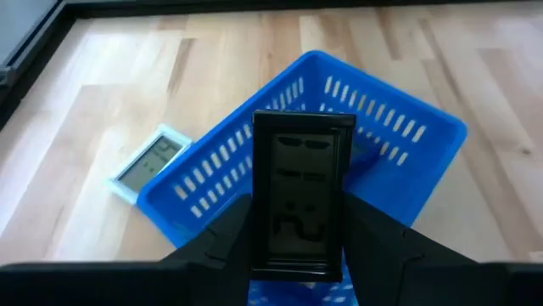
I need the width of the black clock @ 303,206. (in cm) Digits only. 2.9
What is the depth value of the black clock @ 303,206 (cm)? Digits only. 9.0
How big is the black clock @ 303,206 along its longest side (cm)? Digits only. 5.6
